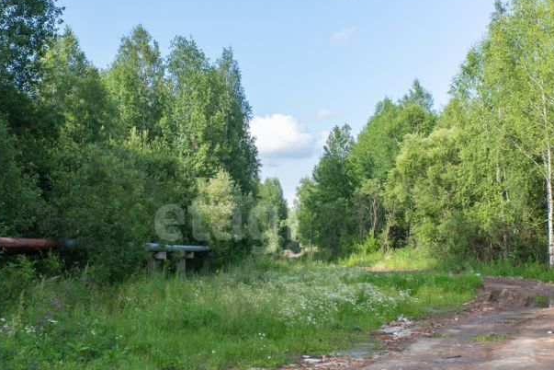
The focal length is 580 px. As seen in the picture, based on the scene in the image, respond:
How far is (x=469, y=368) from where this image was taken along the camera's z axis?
28.0 feet

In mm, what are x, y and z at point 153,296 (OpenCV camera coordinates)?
(-2798, 2535, 12887)

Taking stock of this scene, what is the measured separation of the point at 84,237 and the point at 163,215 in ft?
36.5

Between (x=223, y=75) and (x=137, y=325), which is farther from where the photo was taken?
(x=223, y=75)

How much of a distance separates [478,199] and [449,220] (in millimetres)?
3141

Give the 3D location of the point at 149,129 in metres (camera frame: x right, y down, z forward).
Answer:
(-10.71, -4.64, 48.25)

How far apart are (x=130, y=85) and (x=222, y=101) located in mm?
7903

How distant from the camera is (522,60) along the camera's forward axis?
98.2 feet

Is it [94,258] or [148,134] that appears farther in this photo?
[148,134]

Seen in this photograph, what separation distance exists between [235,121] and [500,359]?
42471mm

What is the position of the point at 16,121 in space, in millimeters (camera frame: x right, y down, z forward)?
(-9377, -2272, 20345)

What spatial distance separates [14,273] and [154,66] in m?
41.6

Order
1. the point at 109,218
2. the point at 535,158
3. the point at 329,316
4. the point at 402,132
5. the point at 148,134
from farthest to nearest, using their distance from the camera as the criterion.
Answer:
the point at 402,132
the point at 148,134
the point at 535,158
the point at 109,218
the point at 329,316

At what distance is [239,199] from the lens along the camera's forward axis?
3679cm

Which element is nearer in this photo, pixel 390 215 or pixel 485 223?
pixel 485 223

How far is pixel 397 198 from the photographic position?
48463mm

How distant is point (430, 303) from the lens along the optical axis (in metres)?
19.3

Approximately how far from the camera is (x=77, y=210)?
15.2 m

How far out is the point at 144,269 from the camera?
56.9ft

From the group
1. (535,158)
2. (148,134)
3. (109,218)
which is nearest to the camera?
(109,218)

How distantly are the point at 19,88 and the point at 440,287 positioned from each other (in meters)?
17.4

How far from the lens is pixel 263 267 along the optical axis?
31576 mm

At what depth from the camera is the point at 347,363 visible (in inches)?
368
